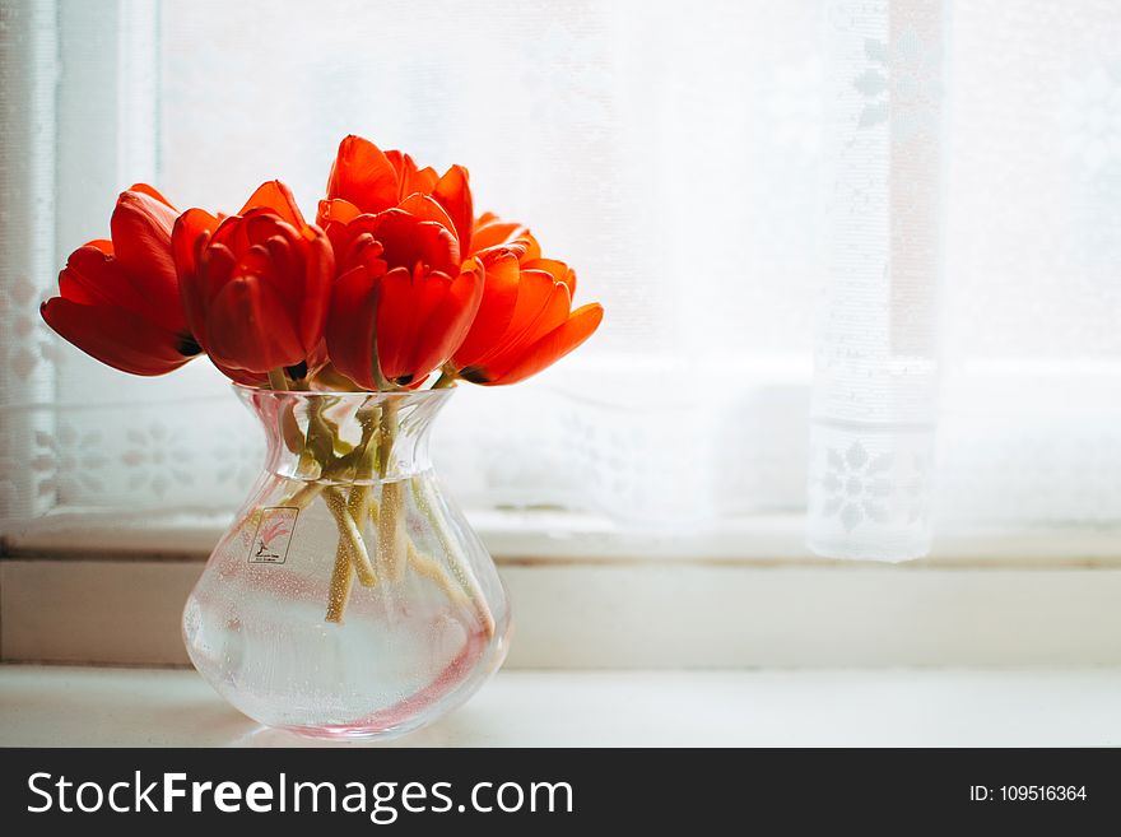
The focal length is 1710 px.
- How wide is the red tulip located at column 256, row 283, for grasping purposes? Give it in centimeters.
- Roughly 5.7 centimeters.
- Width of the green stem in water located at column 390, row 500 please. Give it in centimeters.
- My estimate is 0.9 centimeters.
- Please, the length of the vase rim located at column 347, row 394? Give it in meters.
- It's about 0.081 meters long.
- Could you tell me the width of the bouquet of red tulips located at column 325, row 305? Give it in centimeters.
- Probably around 19.7 centimeters.
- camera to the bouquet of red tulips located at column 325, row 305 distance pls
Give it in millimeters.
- About 591 millimeters from the camera.
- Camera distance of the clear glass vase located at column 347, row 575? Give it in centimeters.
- It's 63.2 centimeters away.
